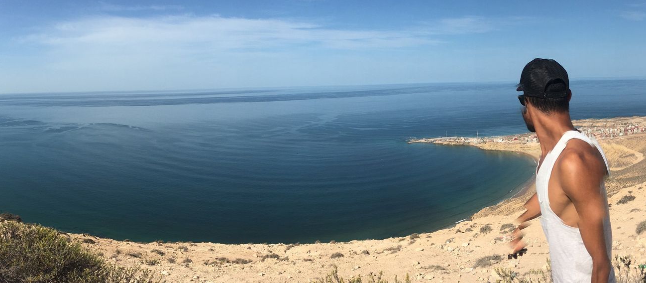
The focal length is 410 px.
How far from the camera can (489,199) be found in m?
32.5

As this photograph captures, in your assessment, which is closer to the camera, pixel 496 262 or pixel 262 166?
pixel 496 262

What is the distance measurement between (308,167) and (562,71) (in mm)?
44881

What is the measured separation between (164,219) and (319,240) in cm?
1149

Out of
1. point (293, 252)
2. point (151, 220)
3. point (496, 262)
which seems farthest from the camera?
point (151, 220)

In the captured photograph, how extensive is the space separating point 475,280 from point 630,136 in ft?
158

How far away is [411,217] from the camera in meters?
28.6

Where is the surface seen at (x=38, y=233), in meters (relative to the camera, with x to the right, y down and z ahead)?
(-4.32, 1.40, 6.04)

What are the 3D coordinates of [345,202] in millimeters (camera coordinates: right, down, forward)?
(1782, 5017, 33171)

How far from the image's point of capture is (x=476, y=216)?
24.9m

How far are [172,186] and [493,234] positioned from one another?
1209 inches

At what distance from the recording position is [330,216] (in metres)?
29.8

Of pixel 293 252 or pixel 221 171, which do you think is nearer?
pixel 293 252

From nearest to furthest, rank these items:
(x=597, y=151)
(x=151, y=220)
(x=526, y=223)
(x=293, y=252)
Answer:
(x=597, y=151)
(x=526, y=223)
(x=293, y=252)
(x=151, y=220)

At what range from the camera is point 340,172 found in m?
43.8

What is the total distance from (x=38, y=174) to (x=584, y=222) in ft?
164

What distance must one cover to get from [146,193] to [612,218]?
108ft

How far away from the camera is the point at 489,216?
2150 cm

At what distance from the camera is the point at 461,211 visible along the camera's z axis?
29935 millimetres

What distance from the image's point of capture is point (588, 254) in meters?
1.83

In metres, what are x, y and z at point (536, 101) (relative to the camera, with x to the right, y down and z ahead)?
(1.02, -0.19, 1.97)

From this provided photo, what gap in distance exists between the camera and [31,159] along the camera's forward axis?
48.8 meters

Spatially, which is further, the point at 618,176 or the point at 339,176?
the point at 339,176
